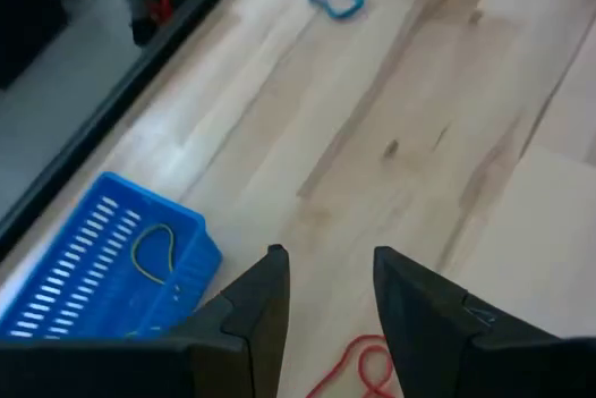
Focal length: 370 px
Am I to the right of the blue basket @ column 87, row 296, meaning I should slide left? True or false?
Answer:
true
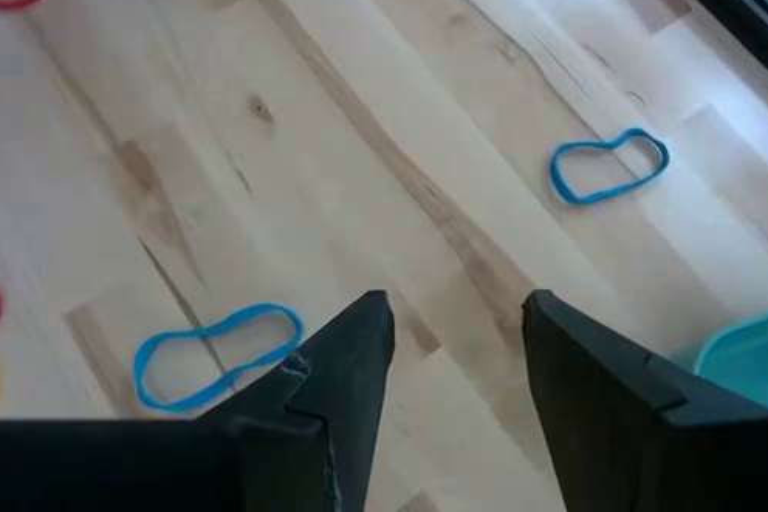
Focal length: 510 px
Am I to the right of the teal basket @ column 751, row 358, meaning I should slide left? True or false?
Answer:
false
